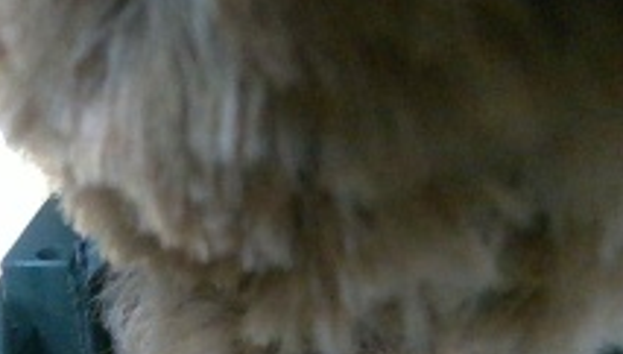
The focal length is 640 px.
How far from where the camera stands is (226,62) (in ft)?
0.17

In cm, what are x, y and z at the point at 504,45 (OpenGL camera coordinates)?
(1.4, 1.0, -5.0)

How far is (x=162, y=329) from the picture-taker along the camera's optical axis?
7.1 centimetres

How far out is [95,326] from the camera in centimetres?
7.7

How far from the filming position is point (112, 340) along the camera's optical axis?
77 mm

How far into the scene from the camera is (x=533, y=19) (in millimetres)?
49

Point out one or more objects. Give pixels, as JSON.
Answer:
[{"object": "brown fur", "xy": [346, 238]}]

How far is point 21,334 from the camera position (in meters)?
0.07

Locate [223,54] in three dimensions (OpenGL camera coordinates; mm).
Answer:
(-7, 10, -50)

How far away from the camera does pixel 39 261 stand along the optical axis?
0.08 metres

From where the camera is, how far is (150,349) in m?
0.07

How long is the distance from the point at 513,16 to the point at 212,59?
23 mm
